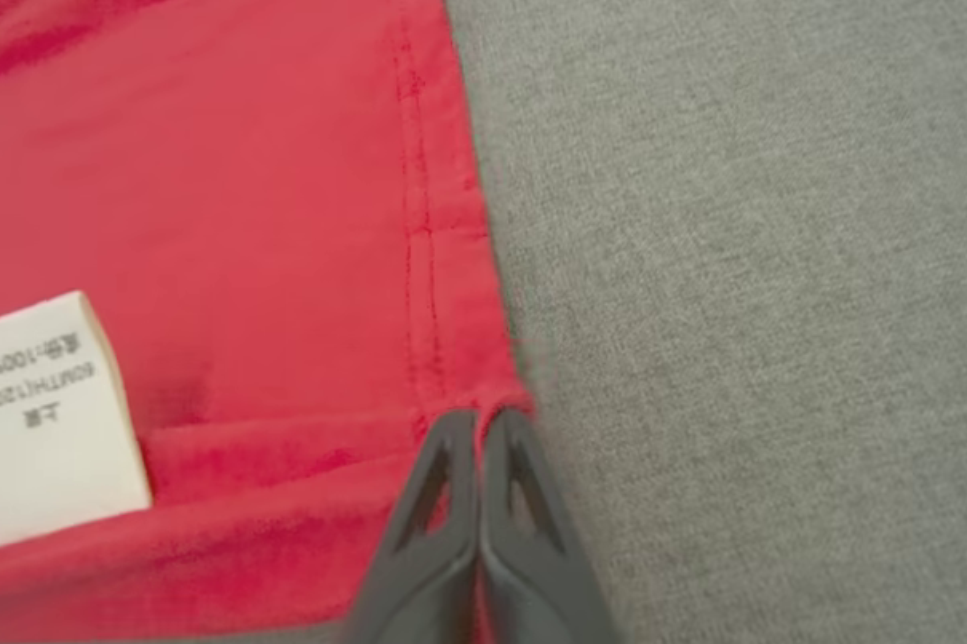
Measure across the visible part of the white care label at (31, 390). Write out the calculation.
True span ≈ 3.2 cm
Endpoints: (11, 313), (67, 526)
Apparent span = sqrt((67 - 11)^2 + (526 - 313)^2) = 220 px
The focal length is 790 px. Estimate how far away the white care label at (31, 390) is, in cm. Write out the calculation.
Depth = focal length * true span / apparent span = 790 * 3.2 / 220 = 11.5 cm
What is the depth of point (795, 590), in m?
0.122
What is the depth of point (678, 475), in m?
0.136
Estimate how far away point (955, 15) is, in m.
0.183
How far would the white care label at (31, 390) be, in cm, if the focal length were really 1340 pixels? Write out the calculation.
Depth = focal length * true span / apparent span = 1340 * 3.2 / 220 = 19.5 cm
